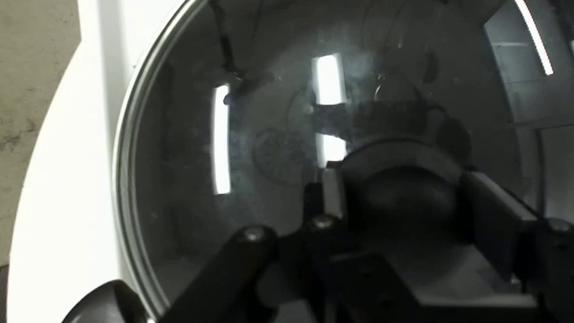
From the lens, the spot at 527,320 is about 88 mm away.
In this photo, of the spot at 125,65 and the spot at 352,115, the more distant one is the spot at 125,65.
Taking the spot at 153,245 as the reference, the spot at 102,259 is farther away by 147 mm.
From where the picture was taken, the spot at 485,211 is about 139 mm away.
